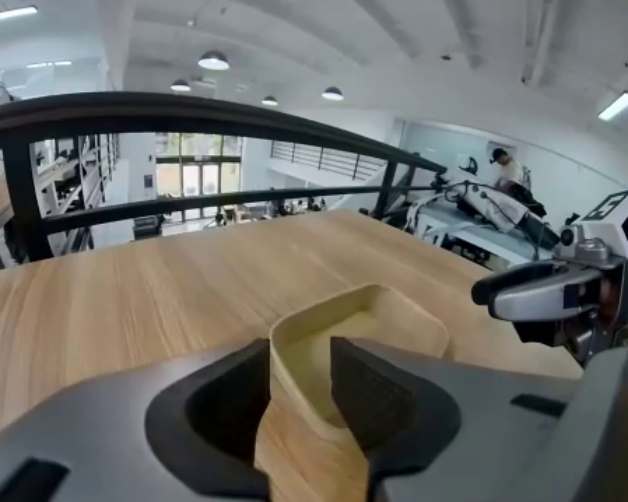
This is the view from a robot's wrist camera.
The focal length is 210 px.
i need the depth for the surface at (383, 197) 1.19 m
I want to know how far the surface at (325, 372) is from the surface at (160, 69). 7.35 m
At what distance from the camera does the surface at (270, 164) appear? 6.90 m
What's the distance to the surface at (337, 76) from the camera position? 4.94 m
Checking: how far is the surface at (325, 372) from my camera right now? 0.19 m
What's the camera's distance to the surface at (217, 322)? 0.22 m
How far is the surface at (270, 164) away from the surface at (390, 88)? 4.46 m
